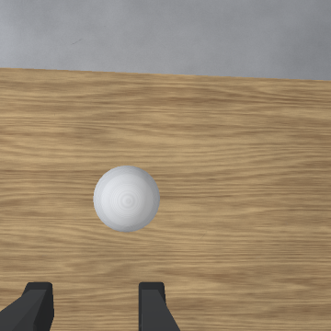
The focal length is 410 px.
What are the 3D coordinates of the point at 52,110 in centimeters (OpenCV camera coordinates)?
(-8.8, -4.2, 31.0)

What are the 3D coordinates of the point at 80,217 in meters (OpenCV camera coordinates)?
(-0.066, 0.040, 0.312)

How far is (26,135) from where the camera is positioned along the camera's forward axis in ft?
1.008

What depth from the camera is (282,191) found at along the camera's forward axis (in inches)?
13.08

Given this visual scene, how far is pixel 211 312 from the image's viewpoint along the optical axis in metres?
0.324

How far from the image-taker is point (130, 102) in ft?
1.042

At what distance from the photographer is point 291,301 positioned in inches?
13.07

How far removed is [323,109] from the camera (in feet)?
1.106

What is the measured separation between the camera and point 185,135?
0.323 m

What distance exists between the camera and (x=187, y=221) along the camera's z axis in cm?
32.2

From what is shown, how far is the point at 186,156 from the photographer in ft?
1.059
